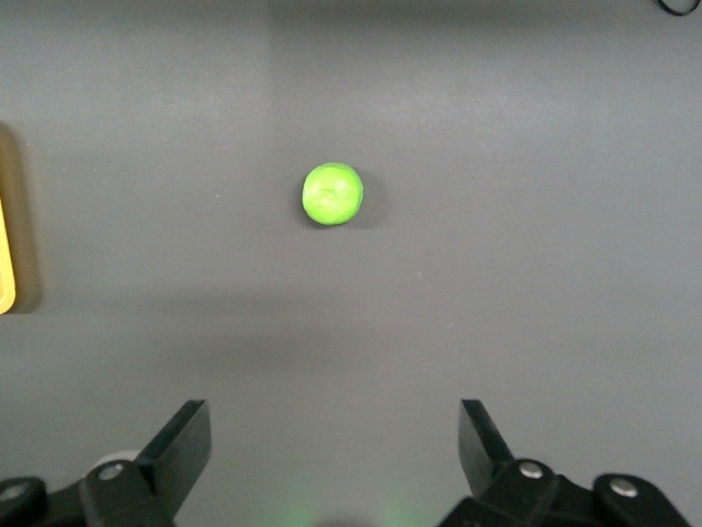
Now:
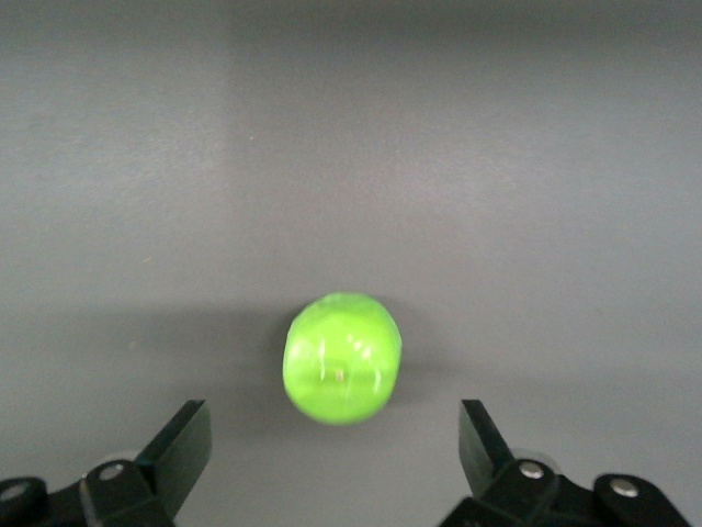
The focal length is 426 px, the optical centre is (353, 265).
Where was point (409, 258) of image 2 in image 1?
[369, 147]
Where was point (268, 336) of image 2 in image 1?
[292, 191]
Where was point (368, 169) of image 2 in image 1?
[347, 96]
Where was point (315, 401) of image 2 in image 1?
[318, 208]
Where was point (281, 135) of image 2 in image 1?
[298, 76]
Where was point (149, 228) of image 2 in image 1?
[226, 130]
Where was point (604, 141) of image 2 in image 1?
[479, 80]
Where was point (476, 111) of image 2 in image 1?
[407, 62]
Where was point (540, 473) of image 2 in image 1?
on the gripper
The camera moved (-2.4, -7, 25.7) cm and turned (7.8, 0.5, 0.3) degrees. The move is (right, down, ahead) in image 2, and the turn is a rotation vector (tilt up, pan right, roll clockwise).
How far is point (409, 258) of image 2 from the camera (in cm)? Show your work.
Match in image 1: (369, 147)
Lens distortion: small
Corrected for the turn = (369, 147) rotated by (-7.8, -0.5, -0.3) degrees = (364, 207)
Disparity in y = 207 - 258 = -51 px
Pixels from centre = 207 - 265 = -58 px
Depth = (focal length × move down - pixels from centre × move ahead) / disparity = (426 × (-7) - (-58) × 25.7) / (-51) = (-2982 - (-1490.6)) / (-51) = -1491.4 / (-51) = 29.2 cm
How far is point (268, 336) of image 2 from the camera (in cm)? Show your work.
Match in image 1: (292, 191)
Lens distortion: small
Corrected for the turn = (292, 191) rotated by (-7.8, -0.5, -0.3) degrees = (289, 250)
Disparity in y = 250 - 336 = -86 px
Pixels from centre = 250 - 265 = -15 px
Depth = (focal length × move down - pixels from centre × move ahead) / disparity = (426 × (-7) - (-15) × 25.7) / (-86) = (-2982 - (-385.5)) / (-86) = -2596.5 / (-86) = 30.2 cm
